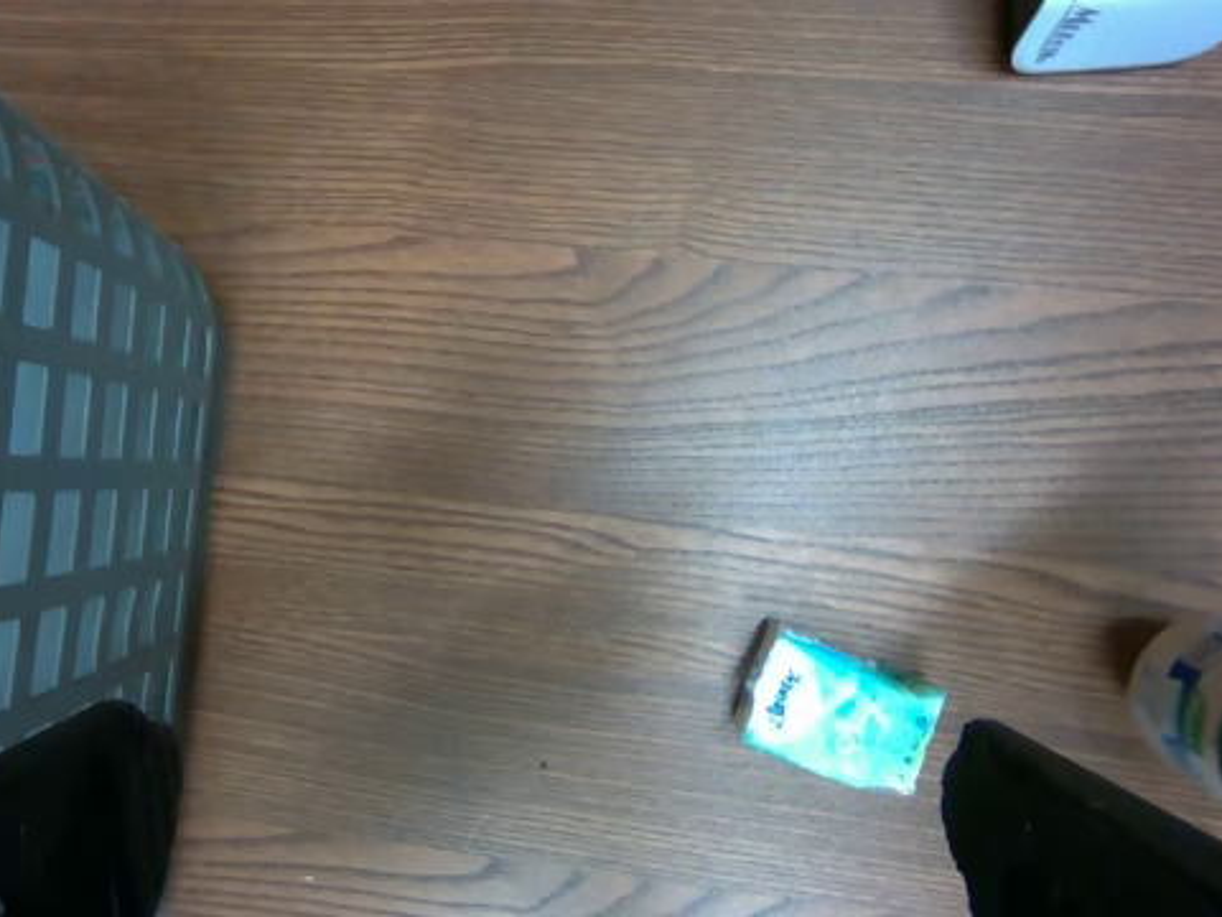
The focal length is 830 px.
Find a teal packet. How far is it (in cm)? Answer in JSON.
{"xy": [841, 714], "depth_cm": 34.3}
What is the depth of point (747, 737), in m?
0.348
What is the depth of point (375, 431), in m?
0.391
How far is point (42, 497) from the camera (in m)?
0.242
